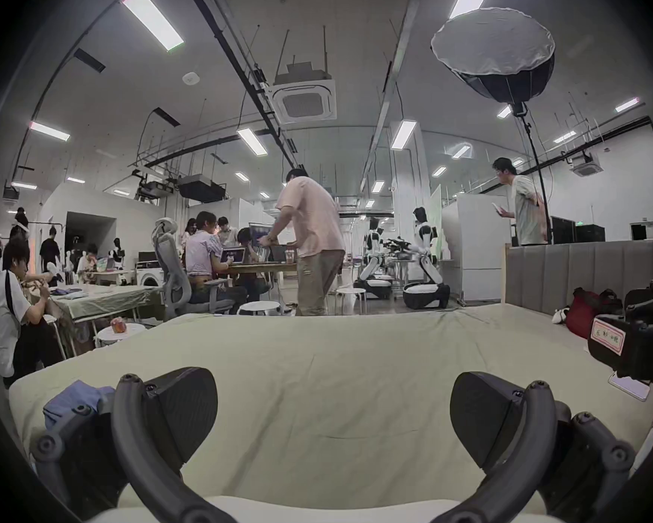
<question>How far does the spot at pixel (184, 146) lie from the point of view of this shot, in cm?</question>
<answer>I'd say 500.7 cm.</answer>
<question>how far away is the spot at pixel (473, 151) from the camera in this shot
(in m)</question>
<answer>About 5.623 m.</answer>
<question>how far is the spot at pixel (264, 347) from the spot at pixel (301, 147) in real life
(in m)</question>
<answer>Just about 7.045 m.</answer>
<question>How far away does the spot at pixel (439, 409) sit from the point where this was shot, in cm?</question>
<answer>The spot at pixel (439, 409) sits about 30.1 cm away.</answer>
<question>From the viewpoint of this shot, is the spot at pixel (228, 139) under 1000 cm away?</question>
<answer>yep</answer>
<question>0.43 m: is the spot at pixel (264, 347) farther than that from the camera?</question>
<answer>yep</answer>
